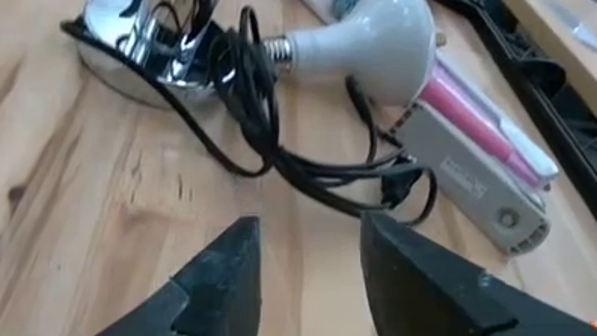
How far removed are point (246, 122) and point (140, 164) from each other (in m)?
0.065

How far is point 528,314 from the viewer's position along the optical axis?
6.7cm

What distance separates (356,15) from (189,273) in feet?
1.000

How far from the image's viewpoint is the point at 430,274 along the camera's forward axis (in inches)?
3.07

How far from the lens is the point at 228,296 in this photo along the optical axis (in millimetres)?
71

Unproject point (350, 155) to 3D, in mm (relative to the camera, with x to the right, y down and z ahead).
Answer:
(33, -8, 324)

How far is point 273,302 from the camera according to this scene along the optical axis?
0.686ft

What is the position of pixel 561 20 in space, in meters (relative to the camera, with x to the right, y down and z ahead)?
(0.394, -0.222, 0.766)

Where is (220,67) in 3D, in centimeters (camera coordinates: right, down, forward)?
(-4.5, -5.8, 28.2)

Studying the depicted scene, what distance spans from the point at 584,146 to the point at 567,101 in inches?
3.39

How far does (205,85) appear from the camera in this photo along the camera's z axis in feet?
0.904

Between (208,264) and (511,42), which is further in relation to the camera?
(511,42)

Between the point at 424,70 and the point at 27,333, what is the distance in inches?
11.24

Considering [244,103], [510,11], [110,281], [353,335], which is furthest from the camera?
[510,11]

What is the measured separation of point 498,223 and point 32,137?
0.289 m

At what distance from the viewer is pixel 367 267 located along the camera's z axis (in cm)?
10.2

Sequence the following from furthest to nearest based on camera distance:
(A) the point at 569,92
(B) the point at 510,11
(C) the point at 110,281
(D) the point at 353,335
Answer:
(B) the point at 510,11 > (A) the point at 569,92 > (D) the point at 353,335 > (C) the point at 110,281

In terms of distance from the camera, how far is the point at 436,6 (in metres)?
0.692

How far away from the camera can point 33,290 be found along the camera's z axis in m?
0.157

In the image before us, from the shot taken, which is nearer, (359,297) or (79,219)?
(79,219)

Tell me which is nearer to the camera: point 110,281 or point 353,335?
point 110,281

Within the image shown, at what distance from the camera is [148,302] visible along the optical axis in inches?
2.65
